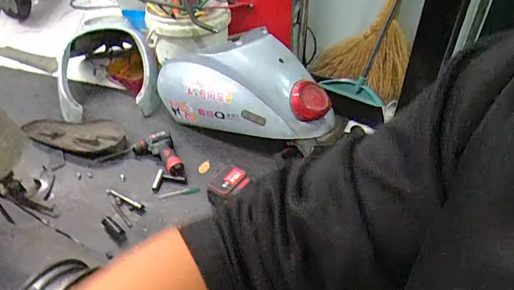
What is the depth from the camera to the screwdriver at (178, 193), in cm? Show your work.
Opposite edges: (158, 197), (199, 189)
Real span parallel to the image plane ≈ 13.0 cm
Span in the image = √((199 - 158)² + (197 - 189)²) = 42 px
Focal length ≈ 370 px
Depth = focal length · real span / span in the image = 370 · 13.0 / 42 = 114.5 cm
